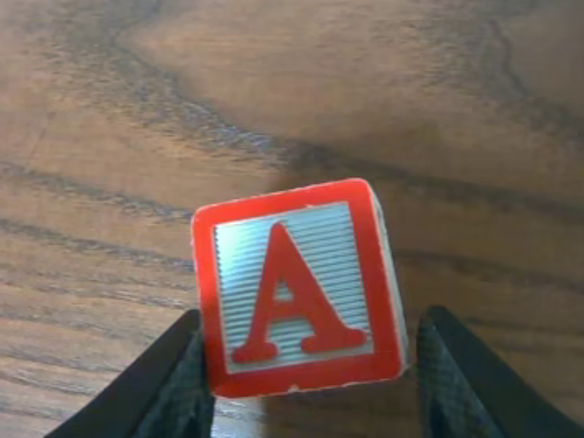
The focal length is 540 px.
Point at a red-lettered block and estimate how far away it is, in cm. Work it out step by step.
Location: (301, 305)
Endpoints: (283, 192), (312, 388)
Size in the image = √((312 - 283)² + (388 - 192)²) = 198 px
Actual size ≈ 3.0 cm
Distance from the camera = focal length · actual size / size in the image = 540 · 3.0 / 198 = 8.2 cm
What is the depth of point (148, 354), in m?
0.08
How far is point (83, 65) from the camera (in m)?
0.13
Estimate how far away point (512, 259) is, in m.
0.10
